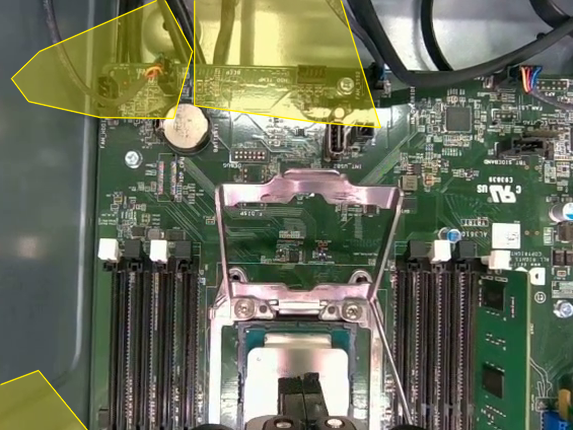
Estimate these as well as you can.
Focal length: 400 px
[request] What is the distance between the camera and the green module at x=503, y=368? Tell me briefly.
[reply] 15.6 cm from the camera.
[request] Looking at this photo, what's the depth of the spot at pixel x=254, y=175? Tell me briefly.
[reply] Somewhere near 18.0 cm.
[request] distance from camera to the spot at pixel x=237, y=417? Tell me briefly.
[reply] 16.9 cm, roughly.
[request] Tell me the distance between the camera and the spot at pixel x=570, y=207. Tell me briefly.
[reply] Roughly 17.6 cm from the viewpoint.
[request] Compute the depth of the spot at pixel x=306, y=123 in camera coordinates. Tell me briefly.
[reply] That's 18.3 cm.
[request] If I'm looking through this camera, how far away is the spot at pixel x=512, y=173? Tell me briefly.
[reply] Around 18.5 cm.
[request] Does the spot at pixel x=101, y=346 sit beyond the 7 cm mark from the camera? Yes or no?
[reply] Yes
